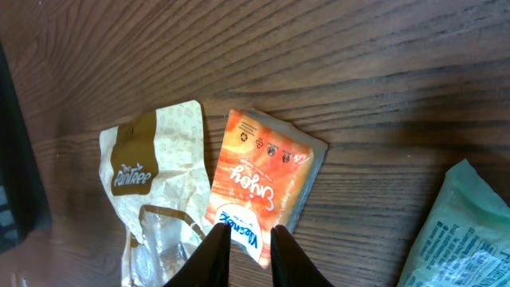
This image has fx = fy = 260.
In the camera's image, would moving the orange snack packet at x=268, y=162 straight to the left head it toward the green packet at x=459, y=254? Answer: No.
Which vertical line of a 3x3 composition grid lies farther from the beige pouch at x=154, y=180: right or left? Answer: Right.
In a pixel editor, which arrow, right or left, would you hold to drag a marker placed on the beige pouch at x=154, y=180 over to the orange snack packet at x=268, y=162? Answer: Right.
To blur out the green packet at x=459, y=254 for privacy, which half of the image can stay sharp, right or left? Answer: Left.
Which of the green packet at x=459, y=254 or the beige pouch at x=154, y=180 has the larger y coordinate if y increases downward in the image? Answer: The green packet.
